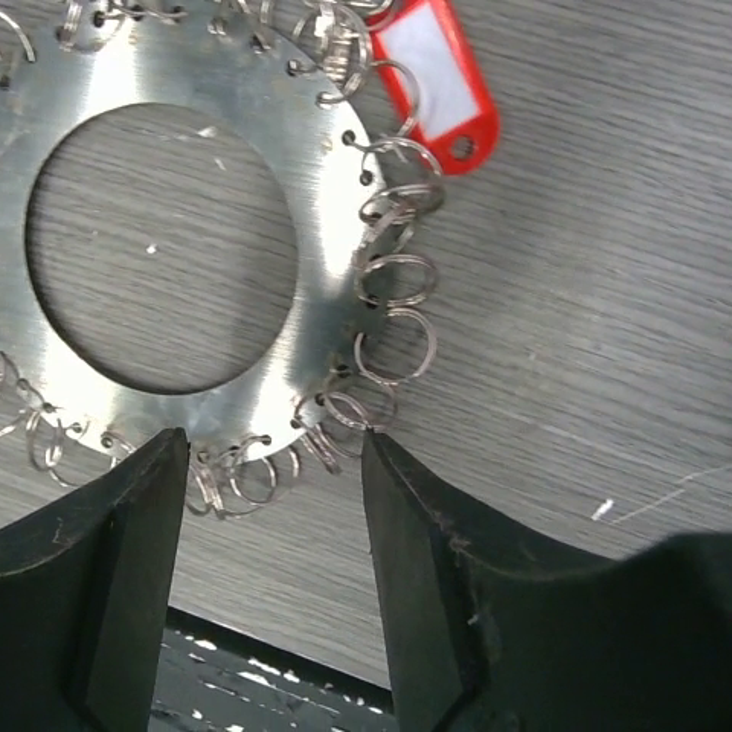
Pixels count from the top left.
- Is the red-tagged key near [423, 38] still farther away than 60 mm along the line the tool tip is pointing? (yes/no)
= Yes.
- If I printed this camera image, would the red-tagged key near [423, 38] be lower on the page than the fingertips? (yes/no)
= No.
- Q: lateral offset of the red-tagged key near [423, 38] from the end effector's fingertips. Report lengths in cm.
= 3.8 right
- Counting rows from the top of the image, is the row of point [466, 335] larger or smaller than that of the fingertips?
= Smaller.
